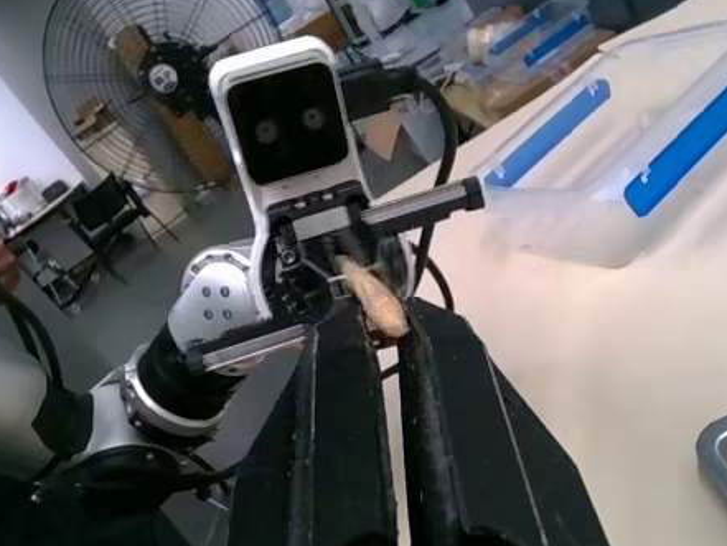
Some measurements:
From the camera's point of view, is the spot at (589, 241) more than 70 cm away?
No.
